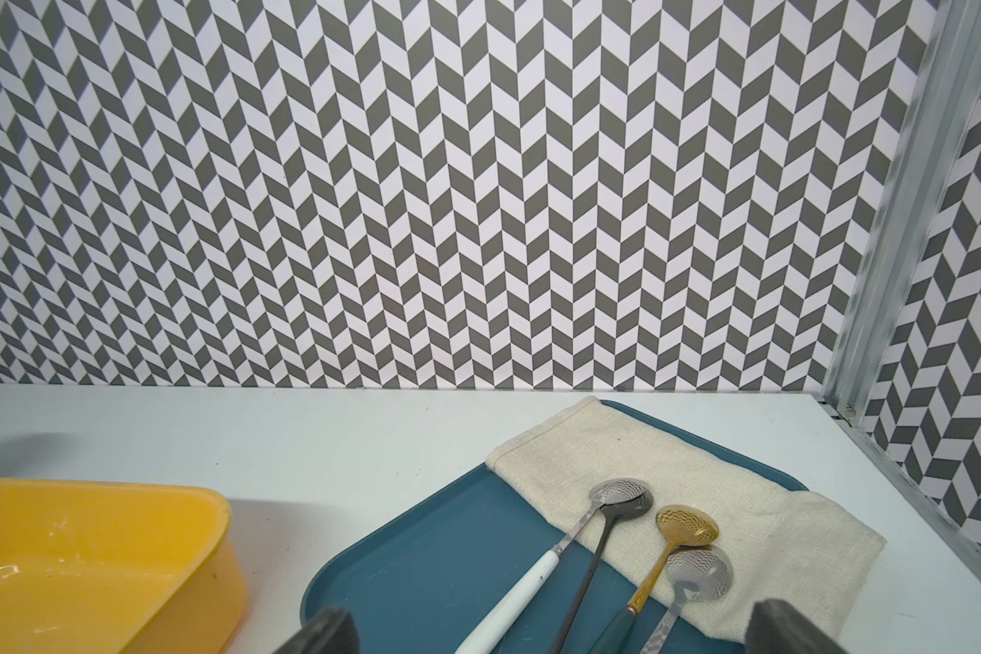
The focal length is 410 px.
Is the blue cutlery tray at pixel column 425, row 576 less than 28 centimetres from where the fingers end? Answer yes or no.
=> yes
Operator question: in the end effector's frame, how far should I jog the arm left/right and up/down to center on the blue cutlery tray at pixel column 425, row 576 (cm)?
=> You'd move 6.4 centimetres left and 14.7 centimetres down.
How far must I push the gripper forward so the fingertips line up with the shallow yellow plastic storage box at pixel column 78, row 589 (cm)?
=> Approx. 12.3 centimetres.
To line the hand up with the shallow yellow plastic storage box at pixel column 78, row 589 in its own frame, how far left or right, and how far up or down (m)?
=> Move 0.297 metres left and 0.153 metres down.
